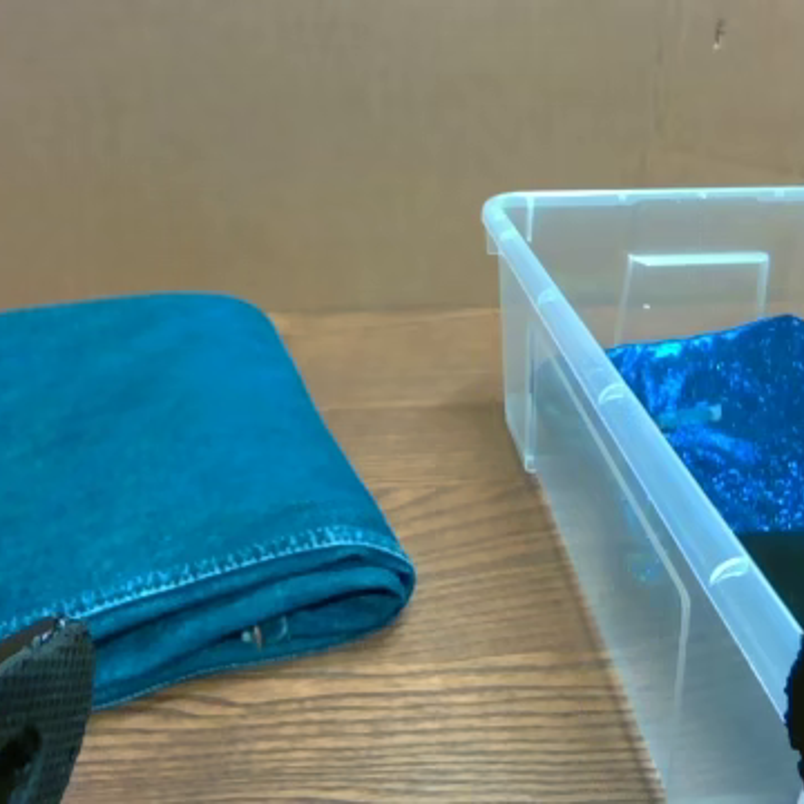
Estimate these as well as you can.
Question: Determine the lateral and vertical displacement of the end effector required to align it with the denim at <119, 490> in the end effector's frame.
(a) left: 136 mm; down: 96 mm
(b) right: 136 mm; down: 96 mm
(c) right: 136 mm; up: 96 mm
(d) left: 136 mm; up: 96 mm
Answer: (a)

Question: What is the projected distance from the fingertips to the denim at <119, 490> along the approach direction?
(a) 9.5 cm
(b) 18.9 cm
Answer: (b)

